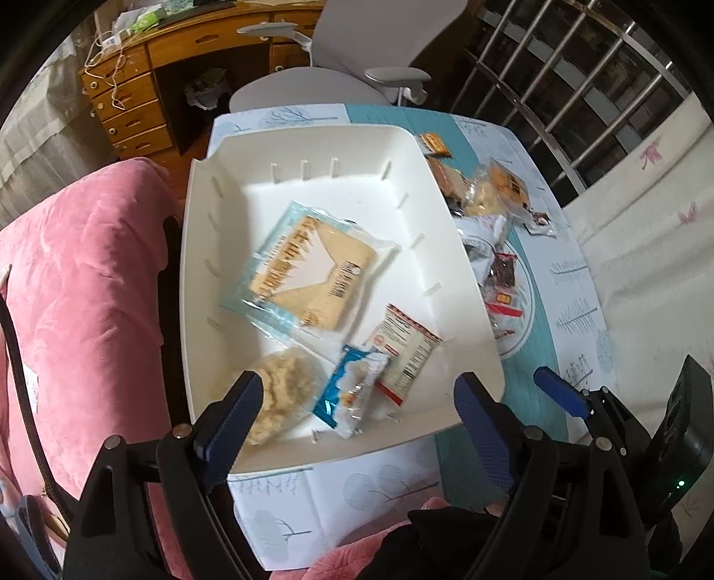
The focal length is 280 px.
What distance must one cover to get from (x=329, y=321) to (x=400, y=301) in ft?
0.294

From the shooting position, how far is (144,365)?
0.452m

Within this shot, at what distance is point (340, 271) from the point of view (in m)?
0.274

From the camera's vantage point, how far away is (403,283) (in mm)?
313

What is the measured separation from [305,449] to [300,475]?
0.064 metres

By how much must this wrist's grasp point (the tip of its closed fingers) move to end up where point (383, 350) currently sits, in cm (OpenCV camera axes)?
(2.8, 1.2, 14.0)

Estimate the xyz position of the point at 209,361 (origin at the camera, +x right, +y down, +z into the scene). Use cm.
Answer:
(-12.6, 5.0, 21.0)

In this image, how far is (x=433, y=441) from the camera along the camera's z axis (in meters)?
0.266

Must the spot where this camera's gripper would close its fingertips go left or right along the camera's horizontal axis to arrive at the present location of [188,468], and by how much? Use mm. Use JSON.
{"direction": "left", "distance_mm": 47}

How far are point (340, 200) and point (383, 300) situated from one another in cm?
14.2

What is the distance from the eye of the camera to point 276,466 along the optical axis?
0.161 meters

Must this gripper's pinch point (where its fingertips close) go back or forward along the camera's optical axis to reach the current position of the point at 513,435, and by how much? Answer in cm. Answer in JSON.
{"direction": "back", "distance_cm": 6.0}

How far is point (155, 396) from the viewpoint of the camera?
1.555ft

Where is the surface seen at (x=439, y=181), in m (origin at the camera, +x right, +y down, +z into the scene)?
(0.105, -0.152, 0.311)

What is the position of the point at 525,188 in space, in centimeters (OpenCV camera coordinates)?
(29.1, -19.6, 37.8)

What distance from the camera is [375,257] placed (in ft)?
1.012

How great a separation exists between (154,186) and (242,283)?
21.98 inches

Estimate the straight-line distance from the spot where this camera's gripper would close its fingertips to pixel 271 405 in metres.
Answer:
0.123

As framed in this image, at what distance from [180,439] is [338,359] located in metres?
0.199

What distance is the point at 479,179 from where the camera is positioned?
0.301 meters

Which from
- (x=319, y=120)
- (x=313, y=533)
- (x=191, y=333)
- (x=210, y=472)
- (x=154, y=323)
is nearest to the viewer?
(x=210, y=472)

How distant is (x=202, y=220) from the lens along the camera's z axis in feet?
0.793

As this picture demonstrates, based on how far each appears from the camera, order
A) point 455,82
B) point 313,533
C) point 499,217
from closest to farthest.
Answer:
point 313,533, point 499,217, point 455,82

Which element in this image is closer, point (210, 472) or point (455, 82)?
point (210, 472)

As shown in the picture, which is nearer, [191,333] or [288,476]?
[191,333]

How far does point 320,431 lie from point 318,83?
0.985 meters
